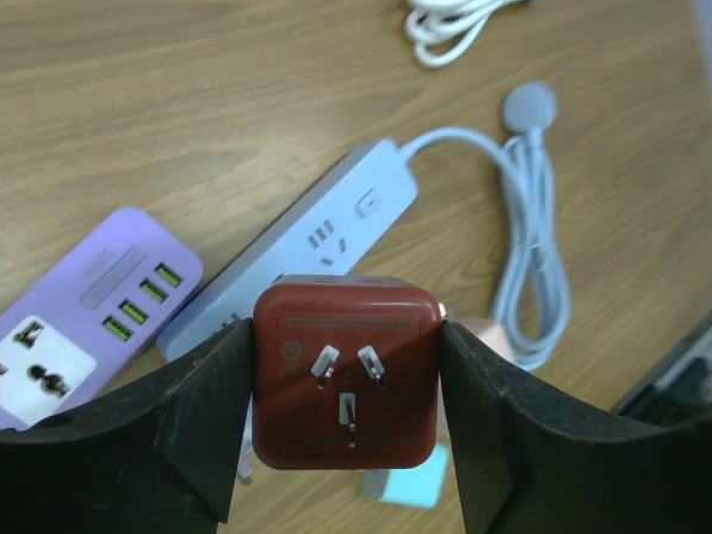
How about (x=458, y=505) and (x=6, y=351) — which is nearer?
(x=6, y=351)

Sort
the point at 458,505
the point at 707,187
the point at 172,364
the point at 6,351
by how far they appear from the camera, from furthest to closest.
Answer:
the point at 707,187 > the point at 458,505 > the point at 6,351 > the point at 172,364

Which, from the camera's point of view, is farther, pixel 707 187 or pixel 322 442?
pixel 707 187

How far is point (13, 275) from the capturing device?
21.6 cm

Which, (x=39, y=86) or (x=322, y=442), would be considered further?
(x=39, y=86)

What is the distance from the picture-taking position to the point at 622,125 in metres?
0.46

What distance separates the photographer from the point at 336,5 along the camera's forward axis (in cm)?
30.5

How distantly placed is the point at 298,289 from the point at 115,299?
11.2 cm

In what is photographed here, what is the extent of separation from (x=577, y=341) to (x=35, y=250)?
0.40m

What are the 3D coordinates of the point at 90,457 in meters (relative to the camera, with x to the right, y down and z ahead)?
(-0.035, 0.025, 0.061)

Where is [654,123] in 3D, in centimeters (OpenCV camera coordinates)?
(31.4, -15.1, 48.7)

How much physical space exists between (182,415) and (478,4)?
1.110 ft

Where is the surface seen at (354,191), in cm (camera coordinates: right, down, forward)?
(-0.1, -4.3, 26.9)

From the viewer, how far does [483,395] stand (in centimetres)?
9.2

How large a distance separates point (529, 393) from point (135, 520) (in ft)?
0.23

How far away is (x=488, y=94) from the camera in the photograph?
36.8 centimetres

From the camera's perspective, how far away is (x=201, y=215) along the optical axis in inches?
10.16

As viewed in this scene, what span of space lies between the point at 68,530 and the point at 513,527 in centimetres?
6.6

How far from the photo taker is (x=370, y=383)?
13.5cm

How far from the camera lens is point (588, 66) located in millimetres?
433

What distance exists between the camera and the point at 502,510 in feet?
0.26

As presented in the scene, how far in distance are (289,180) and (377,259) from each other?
7.7 centimetres

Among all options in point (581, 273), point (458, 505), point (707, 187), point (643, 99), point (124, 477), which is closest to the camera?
point (124, 477)
